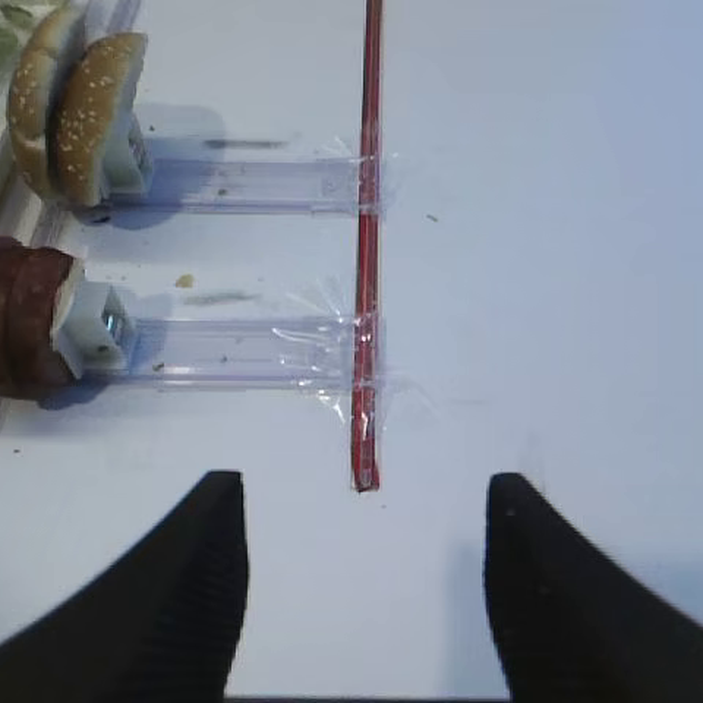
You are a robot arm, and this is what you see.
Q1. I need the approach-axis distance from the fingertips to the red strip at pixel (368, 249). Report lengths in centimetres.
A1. 25.3 centimetres from the fingertips.

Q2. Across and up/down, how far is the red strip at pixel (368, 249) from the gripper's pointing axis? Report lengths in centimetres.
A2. It's 0.2 centimetres to the right and 2.9 centimetres down in the gripper's frame.

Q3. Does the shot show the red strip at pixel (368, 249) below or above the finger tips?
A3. The red strip at pixel (368, 249) appears above the finger tips in the shot.

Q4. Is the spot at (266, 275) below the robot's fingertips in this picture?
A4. No.

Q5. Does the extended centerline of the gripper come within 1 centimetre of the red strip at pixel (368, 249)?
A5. No.

